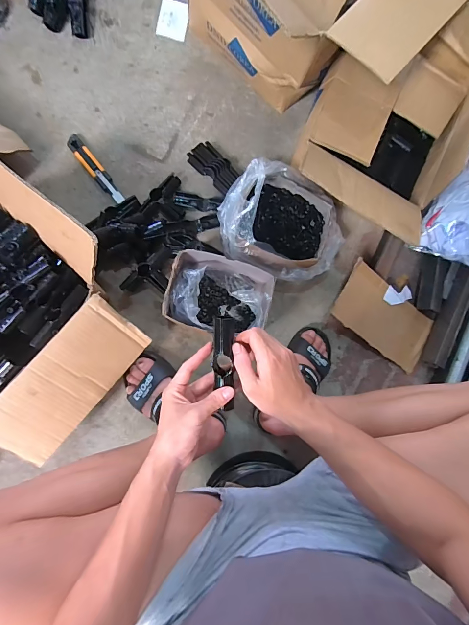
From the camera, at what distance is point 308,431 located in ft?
1.395

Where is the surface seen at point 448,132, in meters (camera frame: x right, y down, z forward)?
(0.464, -0.392, 0.710)

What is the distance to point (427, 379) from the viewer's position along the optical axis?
0.795m

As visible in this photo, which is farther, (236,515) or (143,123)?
(143,123)

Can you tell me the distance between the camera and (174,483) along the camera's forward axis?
0.419 m

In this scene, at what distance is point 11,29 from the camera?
0.721 m

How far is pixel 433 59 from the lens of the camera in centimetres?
71.0

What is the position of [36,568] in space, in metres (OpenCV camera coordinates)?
(-0.218, 0.283, 0.360)

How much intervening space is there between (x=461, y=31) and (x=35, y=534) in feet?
3.554

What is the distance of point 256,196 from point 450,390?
46.9cm

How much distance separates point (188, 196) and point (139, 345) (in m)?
0.354

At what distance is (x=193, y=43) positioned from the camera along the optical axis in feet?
2.556

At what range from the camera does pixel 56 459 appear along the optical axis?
66.4cm

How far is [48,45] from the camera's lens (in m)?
0.730

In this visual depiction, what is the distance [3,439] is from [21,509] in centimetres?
21.7

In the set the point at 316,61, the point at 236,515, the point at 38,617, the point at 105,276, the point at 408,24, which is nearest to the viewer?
the point at 38,617

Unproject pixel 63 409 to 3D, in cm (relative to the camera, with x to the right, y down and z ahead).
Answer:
(-31.0, 17.6, 59.3)

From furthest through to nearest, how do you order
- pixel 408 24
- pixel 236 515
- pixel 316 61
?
pixel 316 61 > pixel 408 24 > pixel 236 515

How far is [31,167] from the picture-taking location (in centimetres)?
70.8

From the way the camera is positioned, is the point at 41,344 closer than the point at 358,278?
Yes

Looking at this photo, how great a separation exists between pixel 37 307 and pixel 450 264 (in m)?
0.885

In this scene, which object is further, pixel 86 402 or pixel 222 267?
pixel 222 267

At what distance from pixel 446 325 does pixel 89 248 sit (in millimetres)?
790
